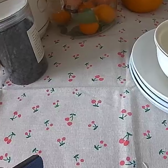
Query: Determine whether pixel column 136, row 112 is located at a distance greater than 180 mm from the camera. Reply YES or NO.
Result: YES
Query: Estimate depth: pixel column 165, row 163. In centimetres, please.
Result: 19.6 cm
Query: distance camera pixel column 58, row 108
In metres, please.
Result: 0.268 m
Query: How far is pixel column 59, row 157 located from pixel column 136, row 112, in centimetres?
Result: 10.9 cm
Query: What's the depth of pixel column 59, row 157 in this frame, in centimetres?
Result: 22.0 cm
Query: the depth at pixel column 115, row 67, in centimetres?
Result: 30.5 cm
